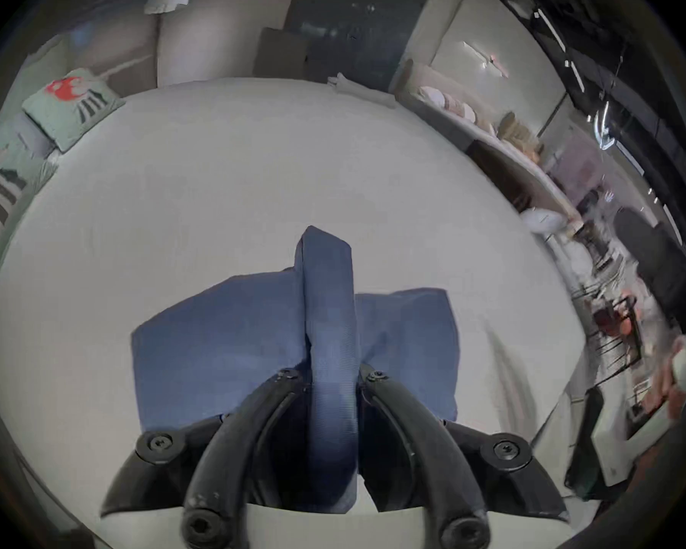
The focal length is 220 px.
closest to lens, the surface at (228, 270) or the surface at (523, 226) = the surface at (228, 270)
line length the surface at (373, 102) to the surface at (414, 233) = 87.4 centimeters
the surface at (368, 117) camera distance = 59.2 centimeters
